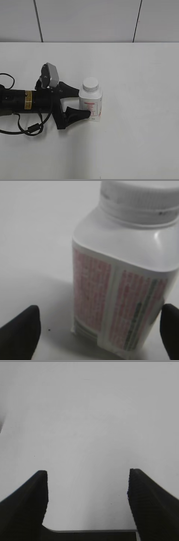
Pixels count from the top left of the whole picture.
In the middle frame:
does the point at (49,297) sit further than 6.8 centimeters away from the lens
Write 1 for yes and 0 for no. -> 1
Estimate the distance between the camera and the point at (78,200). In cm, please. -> around 33.4 centimeters
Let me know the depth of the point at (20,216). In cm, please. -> around 26.0 centimeters
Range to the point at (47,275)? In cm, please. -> around 17.2 centimeters
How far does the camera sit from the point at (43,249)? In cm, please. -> around 20.7 centimeters
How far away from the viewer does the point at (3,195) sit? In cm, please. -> around 31.4 centimeters
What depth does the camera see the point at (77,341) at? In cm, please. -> around 12.5 centimeters
